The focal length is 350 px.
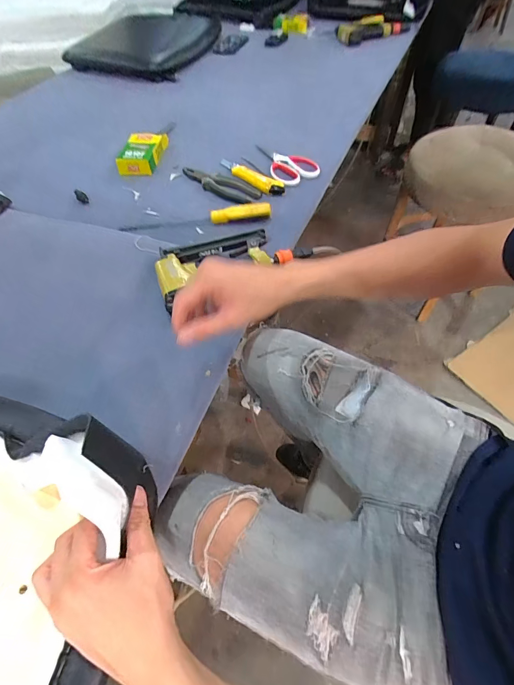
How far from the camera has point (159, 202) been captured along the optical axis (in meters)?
0.71

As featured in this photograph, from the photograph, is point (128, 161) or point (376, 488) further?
point (128, 161)

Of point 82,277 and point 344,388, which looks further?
point 82,277

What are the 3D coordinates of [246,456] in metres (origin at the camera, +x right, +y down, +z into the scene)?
(-0.039, 0.403, 1.234)

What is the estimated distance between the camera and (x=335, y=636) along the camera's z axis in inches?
14.01

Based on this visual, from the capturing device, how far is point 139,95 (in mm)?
1130

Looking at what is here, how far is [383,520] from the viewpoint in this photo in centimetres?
42.9

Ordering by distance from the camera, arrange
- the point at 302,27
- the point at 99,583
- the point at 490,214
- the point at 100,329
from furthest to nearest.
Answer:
the point at 302,27 → the point at 490,214 → the point at 100,329 → the point at 99,583

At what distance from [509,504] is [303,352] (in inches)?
11.63

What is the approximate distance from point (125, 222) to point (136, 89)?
729mm

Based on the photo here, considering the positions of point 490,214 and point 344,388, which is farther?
point 490,214

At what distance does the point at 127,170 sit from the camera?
2.555 feet

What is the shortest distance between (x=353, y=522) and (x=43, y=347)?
0.49m

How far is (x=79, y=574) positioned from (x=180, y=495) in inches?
7.31

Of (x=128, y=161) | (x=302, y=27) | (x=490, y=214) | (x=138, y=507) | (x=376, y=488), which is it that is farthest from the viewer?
(x=302, y=27)

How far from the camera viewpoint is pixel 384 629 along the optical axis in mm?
355

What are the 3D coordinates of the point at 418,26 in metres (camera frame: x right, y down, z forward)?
(0.671, -1.313, 1.458)

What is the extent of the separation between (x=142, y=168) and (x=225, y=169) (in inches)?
7.36

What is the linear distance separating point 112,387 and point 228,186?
0.48 meters

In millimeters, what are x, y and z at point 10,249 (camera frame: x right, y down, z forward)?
(-425, -159, 604)

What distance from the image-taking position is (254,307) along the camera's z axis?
36.7 centimetres

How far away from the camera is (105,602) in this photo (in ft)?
0.85

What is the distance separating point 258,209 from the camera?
25.92 inches
